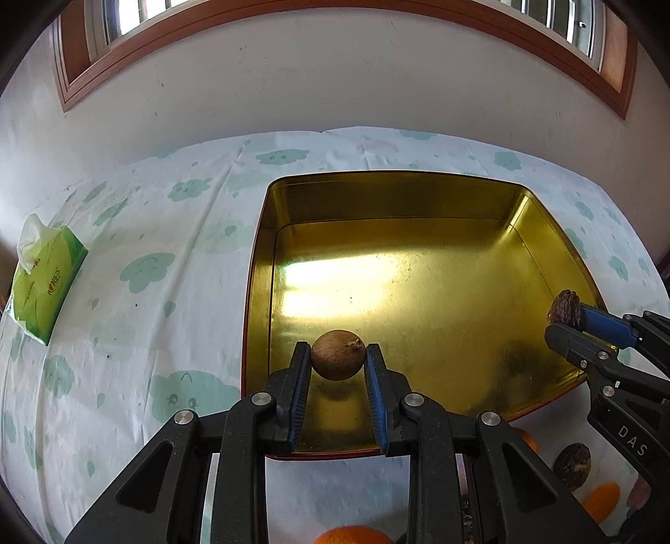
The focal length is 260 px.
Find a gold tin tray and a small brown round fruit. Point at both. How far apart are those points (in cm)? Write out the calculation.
Gold tin tray: at (447, 270), depth ≈ 18.9 cm
Small brown round fruit: at (338, 352), depth ≈ 10.6 cm
Difference across the image ≈ 9.4 cm
Depth difference = 18.9 − 10.6 = 8.3 cm
Straight-line distance = √(difference across the image² + depth difference²) = √(9.4² + 8.3²) = 12.5 cm
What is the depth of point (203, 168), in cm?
28.9
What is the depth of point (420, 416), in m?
0.067
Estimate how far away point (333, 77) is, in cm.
36.2
